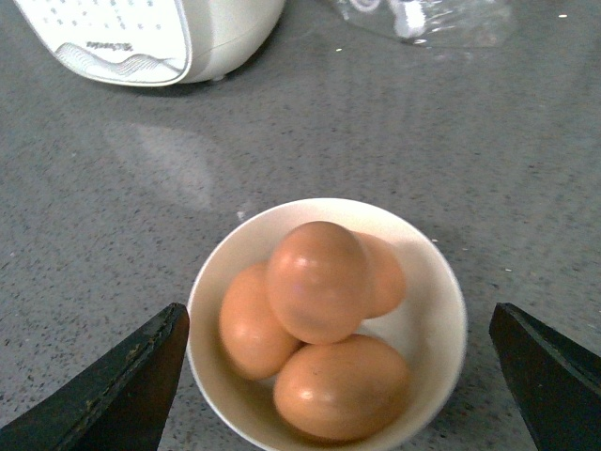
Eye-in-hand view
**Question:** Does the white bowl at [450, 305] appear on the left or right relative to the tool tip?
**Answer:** Pretty sure it's right.

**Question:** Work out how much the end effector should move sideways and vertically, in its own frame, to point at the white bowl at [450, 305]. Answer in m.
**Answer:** Move 0.054 m to the right and 0.036 m down.

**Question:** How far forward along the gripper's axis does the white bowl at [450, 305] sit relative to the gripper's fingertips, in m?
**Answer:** Something like 0.043 m.

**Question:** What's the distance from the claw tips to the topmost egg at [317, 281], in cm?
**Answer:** My estimate: 3.0 cm.

